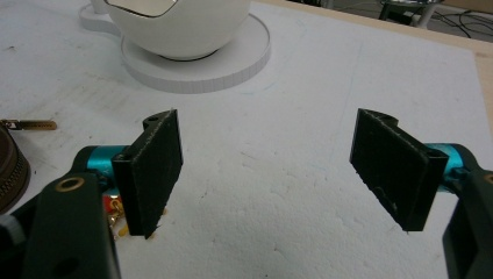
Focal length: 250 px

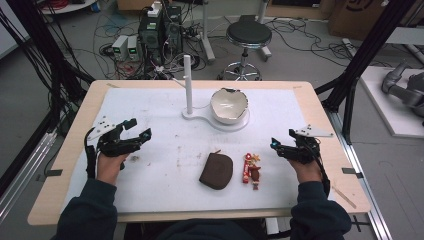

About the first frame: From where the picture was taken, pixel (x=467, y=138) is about 21 cm away.
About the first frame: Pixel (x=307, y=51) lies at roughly 29 cm from the camera.
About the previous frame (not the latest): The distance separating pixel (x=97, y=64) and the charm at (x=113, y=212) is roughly 18 cm.
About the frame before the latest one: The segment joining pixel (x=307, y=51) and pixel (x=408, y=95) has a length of 12 cm.
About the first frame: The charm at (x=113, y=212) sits 16 cm from the camera.
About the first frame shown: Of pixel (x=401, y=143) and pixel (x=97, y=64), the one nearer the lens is pixel (x=401, y=143).
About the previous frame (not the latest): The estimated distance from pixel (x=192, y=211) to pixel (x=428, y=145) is 13 cm.
